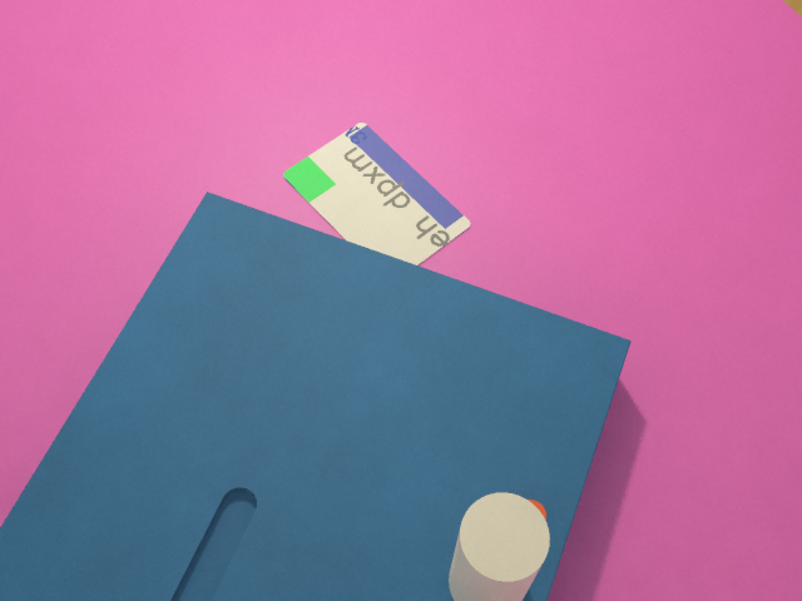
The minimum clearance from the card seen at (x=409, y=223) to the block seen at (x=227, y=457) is 0.4 cm.
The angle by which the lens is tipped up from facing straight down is 29°.
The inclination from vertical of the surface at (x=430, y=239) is 90°.
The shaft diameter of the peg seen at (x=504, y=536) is 2.9 cm.
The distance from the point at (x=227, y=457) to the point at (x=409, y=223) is 15.7 cm.
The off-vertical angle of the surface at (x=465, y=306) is 90°.
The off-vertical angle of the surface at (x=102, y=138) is 90°.
